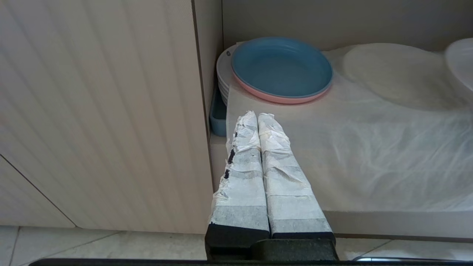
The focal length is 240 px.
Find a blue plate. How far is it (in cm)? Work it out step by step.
Pixel: (282, 68)
Endpoints: (231, 59), (332, 75)
Size in pixels = sqrt((332 - 231)^2 + (75 - 59)^2) = 102 px
Physical size ≈ 18.8 cm
Depth = focal length * physical size / size in pixels = 240 * 18.8 / 102 = 44.2 cm
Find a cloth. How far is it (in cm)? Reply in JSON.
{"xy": [351, 155], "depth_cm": 42.0}
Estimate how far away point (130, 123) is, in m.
0.36
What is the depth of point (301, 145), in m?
0.41
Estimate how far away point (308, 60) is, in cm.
48.9
